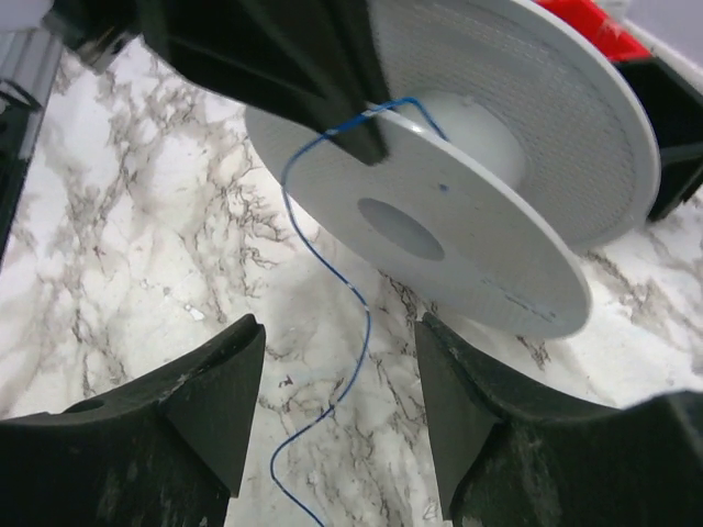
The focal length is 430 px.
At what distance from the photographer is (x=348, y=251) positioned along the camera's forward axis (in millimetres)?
346

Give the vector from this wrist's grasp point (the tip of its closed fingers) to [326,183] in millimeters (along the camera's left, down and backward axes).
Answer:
(9, -63, -76)

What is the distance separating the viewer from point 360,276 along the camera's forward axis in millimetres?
332

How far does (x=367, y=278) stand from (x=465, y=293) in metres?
0.10

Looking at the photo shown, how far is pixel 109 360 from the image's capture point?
0.967ft

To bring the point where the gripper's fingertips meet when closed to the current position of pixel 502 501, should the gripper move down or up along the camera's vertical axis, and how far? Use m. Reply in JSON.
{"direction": "down", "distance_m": 0.017}

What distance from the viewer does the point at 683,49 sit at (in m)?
0.53

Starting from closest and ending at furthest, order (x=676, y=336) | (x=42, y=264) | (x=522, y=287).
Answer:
(x=522, y=287), (x=676, y=336), (x=42, y=264)

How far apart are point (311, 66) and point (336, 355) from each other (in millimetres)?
212

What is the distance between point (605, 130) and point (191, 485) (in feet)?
0.61

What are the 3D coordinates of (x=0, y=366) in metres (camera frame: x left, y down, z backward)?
(0.245, 0.069, -0.294)

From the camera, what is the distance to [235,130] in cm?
44.2

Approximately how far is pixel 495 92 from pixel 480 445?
16.4cm

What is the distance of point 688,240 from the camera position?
0.35 metres

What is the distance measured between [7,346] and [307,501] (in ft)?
0.79

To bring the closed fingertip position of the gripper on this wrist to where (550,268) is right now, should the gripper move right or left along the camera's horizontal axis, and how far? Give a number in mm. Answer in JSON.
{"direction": "right", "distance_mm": 78}

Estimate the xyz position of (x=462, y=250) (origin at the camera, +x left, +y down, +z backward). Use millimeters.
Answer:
(-48, -7, -193)

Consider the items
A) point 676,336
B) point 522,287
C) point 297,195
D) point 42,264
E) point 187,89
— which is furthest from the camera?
point 187,89

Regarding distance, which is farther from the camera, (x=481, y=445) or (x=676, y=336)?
(x=676, y=336)

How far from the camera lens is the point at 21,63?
529 mm

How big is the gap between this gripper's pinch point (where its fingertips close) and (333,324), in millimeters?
161

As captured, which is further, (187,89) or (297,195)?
(187,89)

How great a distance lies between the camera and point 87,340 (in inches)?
11.95

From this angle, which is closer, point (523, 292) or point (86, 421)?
point (86, 421)

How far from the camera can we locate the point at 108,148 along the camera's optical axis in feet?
1.41

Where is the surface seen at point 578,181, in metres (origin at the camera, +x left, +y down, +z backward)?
(-0.107, -0.041, -0.204)

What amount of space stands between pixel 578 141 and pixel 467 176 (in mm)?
78
